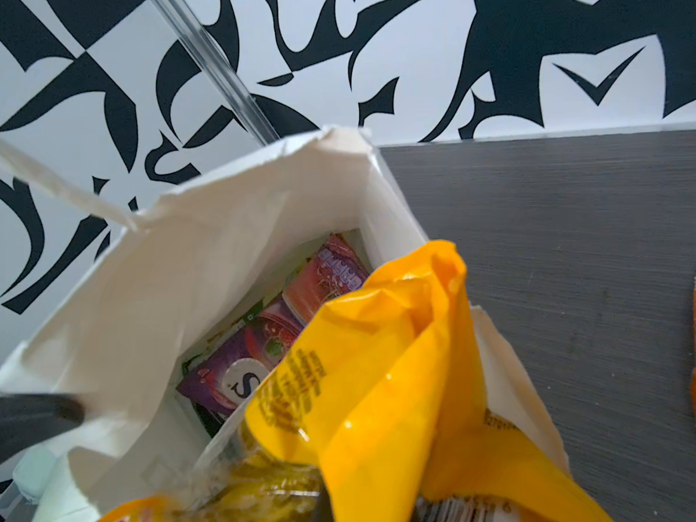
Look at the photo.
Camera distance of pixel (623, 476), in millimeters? Roughly 219 millimeters from the viewpoint.
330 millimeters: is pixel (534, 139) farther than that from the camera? yes
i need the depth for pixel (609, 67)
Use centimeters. Around 38.0 centimeters.
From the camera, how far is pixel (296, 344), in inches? Maybe 3.8 inches.
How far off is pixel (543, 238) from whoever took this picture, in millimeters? Roughly 358 millimeters from the viewpoint.
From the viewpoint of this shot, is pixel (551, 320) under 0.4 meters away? yes
